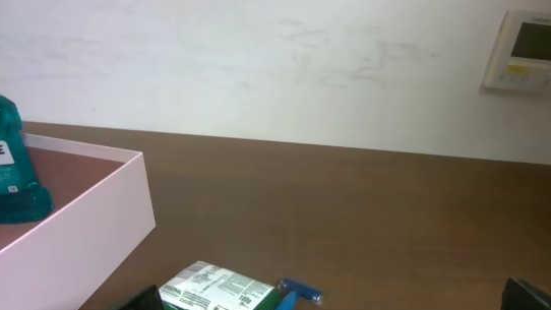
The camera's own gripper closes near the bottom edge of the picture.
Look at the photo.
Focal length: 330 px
forward fingertip travel left to the container at <89, 220> (centimetres)	15.3
the bottle at <13, 162> observed depth (centimetres)	31.5
sideways offset of the bottle at <13, 162> from fingertips (centimetres)	left 29.7
